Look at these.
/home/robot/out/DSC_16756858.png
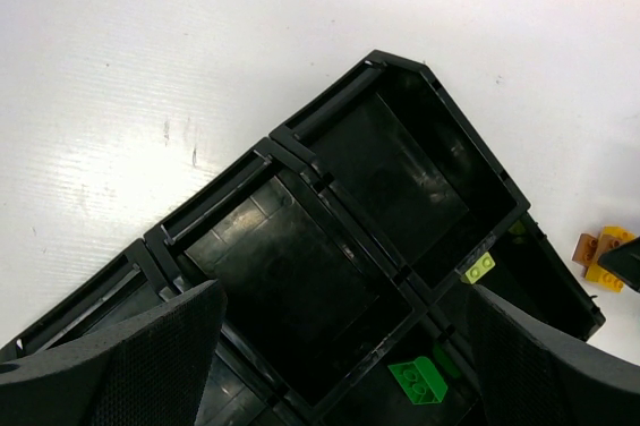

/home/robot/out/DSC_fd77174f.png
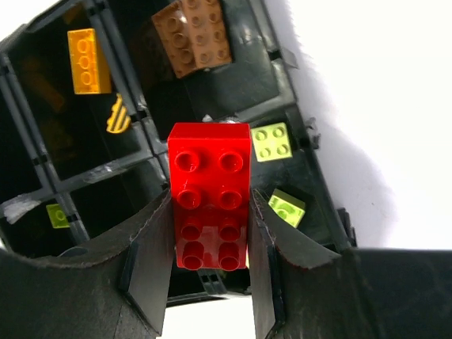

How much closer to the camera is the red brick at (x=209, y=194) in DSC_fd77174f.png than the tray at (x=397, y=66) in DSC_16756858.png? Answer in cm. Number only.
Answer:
21.8
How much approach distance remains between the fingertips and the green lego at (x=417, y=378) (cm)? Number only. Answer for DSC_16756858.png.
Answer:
7.2
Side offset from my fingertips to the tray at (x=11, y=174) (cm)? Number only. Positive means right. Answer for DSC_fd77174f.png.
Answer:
-25.1
